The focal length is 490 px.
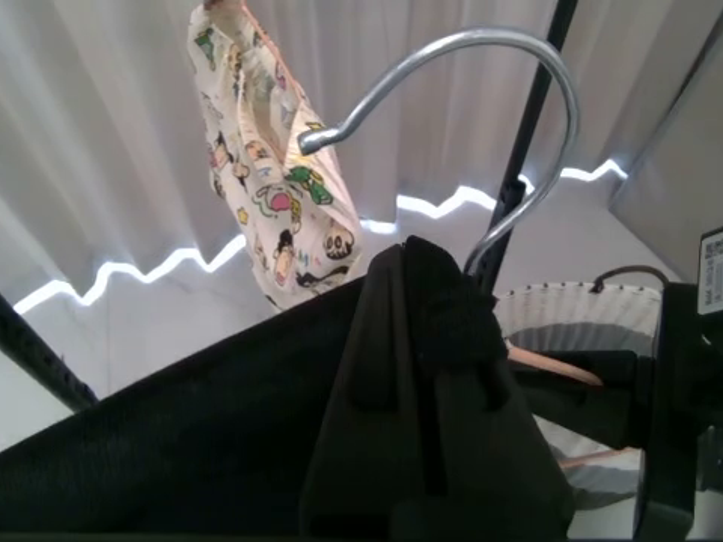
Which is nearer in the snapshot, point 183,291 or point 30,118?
point 30,118

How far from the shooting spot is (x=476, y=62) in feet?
4.310

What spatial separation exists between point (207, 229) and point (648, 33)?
1426mm

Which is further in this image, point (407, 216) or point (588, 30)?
point (407, 216)

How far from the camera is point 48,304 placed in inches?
56.32

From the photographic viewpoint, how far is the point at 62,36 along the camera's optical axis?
94.8cm

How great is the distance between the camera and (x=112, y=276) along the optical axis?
147.8 cm

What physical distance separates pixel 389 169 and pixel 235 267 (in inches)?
22.19

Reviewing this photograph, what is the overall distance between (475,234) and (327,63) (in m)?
0.784

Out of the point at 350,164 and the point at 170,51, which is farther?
the point at 350,164

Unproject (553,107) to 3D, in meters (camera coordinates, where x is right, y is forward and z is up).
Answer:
(0.593, 1.510, 0.505)

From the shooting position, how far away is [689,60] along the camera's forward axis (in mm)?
1449

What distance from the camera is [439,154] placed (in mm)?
1543

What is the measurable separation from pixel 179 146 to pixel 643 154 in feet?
4.835

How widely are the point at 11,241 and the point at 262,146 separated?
107.8 cm

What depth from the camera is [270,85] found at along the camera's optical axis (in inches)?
19.04

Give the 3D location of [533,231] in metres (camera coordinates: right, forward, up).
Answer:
(0.602, 1.711, 0.139)

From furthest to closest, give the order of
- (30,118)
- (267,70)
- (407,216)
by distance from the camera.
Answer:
1. (407,216)
2. (30,118)
3. (267,70)

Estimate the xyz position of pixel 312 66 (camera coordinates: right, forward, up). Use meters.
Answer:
(-0.114, 1.145, 0.476)

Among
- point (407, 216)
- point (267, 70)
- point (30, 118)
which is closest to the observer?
point (267, 70)

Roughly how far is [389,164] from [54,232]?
3.044 feet

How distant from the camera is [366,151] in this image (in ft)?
4.570

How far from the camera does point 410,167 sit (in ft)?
5.068
